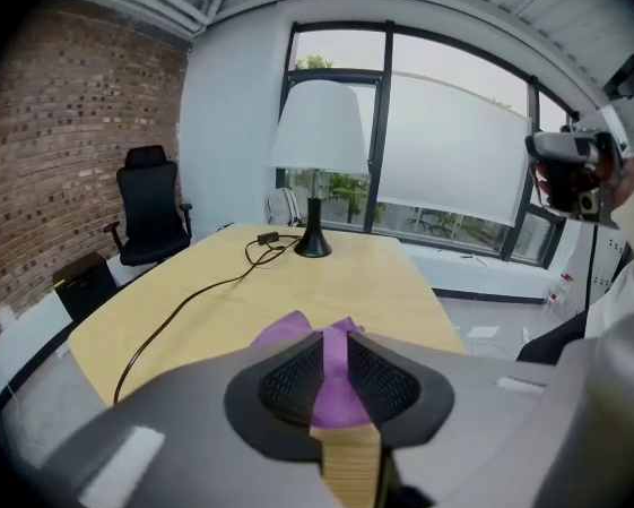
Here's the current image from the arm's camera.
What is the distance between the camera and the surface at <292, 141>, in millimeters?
The surface at <292, 141> sits about 255 millimeters away.

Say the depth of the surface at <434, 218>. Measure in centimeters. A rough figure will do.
It's 148 centimeters away.

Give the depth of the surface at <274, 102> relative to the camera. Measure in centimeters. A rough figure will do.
Maybe 116 centimeters.

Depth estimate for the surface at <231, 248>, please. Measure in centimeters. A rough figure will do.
About 43 centimeters from the camera.

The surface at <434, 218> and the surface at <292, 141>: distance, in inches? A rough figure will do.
Somewhere around 69 inches.

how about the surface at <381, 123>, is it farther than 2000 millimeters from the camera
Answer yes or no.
No.

